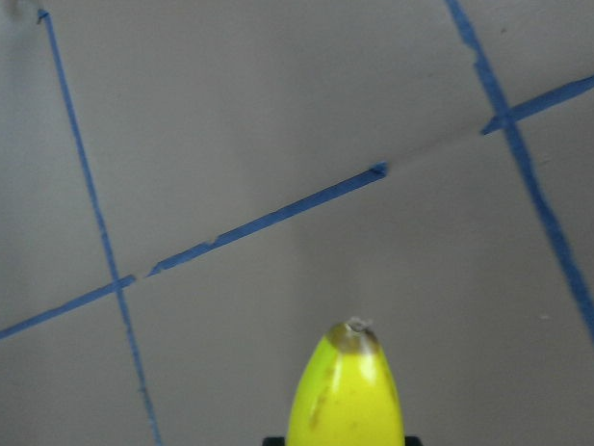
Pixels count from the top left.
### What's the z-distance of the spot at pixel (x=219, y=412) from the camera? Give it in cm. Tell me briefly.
Roughly 40.8 cm from the viewpoint.

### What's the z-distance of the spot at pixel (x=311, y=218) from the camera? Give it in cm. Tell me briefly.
Roughly 36.8 cm from the viewpoint.

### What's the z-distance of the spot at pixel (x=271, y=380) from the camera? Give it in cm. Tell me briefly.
Roughly 38.3 cm from the viewpoint.

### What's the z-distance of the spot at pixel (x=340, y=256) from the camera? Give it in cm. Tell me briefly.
Roughly 35.6 cm from the viewpoint.

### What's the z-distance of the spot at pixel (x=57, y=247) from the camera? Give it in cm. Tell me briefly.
Roughly 51.0 cm from the viewpoint.

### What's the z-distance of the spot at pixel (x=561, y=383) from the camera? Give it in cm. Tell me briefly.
Roughly 28.7 cm from the viewpoint.

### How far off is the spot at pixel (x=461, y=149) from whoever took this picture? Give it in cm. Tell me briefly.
Estimated at 31.5 cm.

